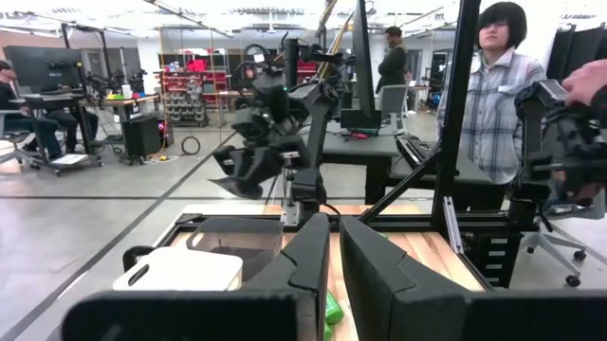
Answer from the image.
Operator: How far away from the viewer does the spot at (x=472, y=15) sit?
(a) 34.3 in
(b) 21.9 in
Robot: (b) 21.9 in
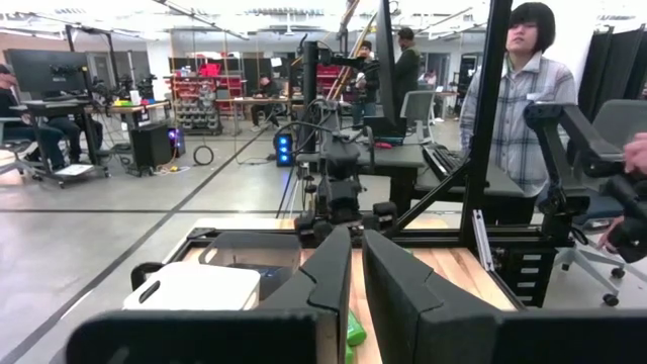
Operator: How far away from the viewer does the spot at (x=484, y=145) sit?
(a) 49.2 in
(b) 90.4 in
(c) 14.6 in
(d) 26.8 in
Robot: (d) 26.8 in
